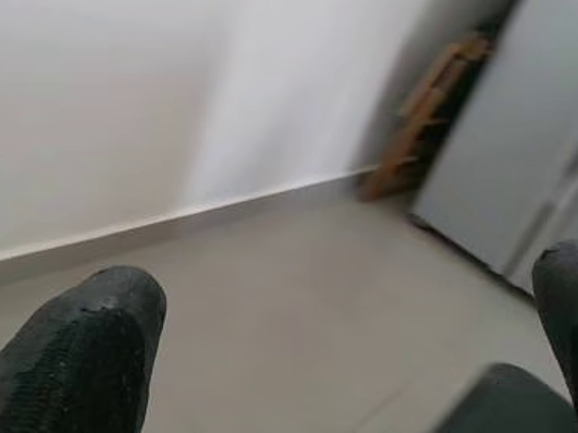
est. distance the surface at <115, 273> to the surface at <70, 336>: 3.4 cm
the surface at <124, 319> camera depth: 8.9 cm
the surface at <543, 285> vs the surface at <70, 336> closest: The surface at <70, 336>
closer to viewer the surface at <67, 415> vs the surface at <441, 430>: The surface at <67, 415>
distance from camera to the surface at <102, 412>: 7.2 cm
spatial distance the surface at <102, 412> to the surface at <67, 415>: 0.6 cm
viewer distance to the surface at <115, 273>: 11.0 cm
